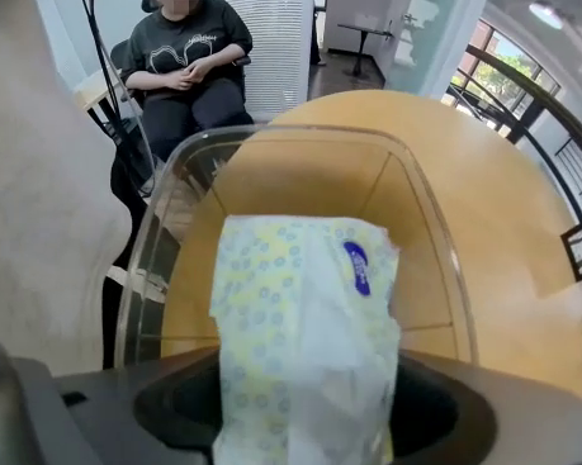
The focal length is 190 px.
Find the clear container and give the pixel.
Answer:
[170,207]

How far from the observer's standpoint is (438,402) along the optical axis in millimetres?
35

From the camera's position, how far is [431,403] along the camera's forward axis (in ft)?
0.121

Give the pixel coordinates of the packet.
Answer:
(303, 341)

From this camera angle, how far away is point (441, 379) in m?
0.039

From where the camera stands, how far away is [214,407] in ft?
0.181

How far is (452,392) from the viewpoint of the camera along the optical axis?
0.104 feet
